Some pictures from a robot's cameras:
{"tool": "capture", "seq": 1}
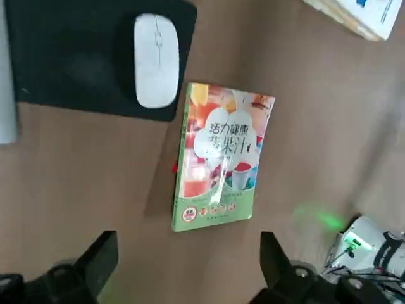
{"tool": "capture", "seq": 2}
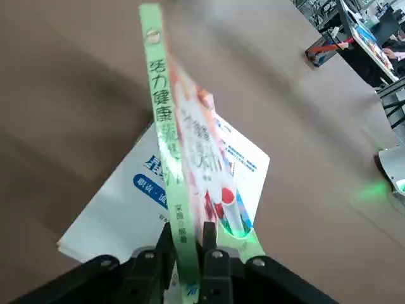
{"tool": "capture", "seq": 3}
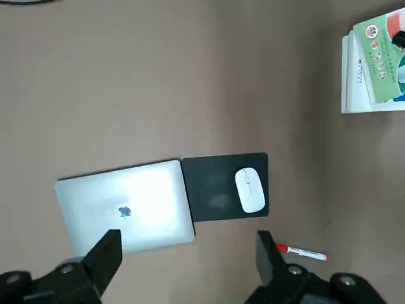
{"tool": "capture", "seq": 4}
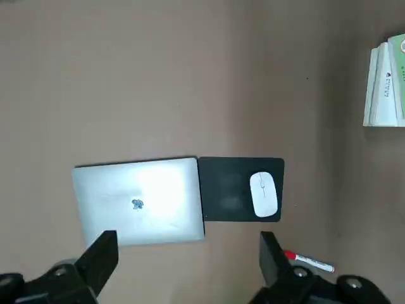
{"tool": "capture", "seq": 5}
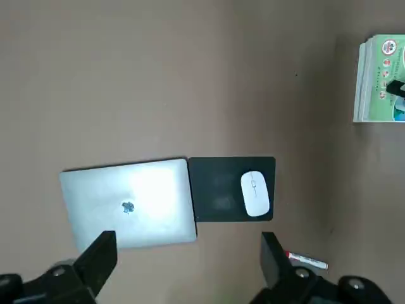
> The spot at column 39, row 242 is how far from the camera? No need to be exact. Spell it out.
Sixty-two centimetres.
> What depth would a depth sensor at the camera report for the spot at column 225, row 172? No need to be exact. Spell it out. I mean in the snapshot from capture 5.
Fifty-nine centimetres.
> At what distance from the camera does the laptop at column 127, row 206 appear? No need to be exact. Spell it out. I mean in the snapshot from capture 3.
Fifty-nine centimetres.
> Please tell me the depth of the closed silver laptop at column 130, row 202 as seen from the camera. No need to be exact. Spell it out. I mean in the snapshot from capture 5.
Fifty-nine centimetres.
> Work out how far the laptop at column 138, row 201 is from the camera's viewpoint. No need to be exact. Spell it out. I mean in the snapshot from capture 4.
Sixty centimetres.
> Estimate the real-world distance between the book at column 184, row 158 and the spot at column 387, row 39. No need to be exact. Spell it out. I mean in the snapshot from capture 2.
Two hundred eighty-three centimetres.
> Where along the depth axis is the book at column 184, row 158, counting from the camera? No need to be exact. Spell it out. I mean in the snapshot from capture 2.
Thirteen centimetres.
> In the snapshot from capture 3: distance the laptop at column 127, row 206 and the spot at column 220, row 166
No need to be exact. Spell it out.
Twenty-four centimetres.
